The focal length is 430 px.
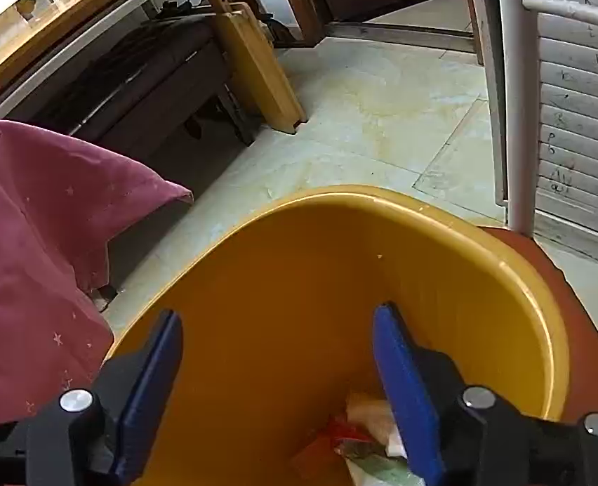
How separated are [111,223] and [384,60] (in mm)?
1384

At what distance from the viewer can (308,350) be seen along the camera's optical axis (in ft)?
1.076

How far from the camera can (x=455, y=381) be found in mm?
87

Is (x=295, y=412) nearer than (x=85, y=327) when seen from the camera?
No

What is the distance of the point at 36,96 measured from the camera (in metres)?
1.110

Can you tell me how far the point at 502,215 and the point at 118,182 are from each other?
2.773 ft

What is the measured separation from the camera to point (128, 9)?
89.3 centimetres

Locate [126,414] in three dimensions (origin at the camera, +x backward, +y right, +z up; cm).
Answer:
(-7.5, -3.3, -3.4)

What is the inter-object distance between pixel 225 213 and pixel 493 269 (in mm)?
1138

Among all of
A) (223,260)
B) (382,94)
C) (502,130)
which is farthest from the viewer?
(382,94)

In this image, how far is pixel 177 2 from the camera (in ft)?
4.664

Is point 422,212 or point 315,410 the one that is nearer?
point 422,212

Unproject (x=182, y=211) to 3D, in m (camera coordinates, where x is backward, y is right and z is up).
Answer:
(-1.351, -0.373, 0.098)

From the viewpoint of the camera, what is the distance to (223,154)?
146.3 cm

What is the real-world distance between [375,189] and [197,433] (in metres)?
0.203

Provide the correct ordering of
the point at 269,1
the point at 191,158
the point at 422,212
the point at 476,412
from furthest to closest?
the point at 269,1, the point at 191,158, the point at 422,212, the point at 476,412

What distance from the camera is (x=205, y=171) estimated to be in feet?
4.724

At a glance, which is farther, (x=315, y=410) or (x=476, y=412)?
(x=315, y=410)

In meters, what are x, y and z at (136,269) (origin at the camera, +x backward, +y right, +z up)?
(-1.262, -0.498, -0.086)

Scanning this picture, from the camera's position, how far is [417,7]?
167.4 cm

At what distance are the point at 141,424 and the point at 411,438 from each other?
0.056 metres

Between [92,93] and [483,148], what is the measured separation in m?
1.079

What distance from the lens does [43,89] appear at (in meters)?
1.130
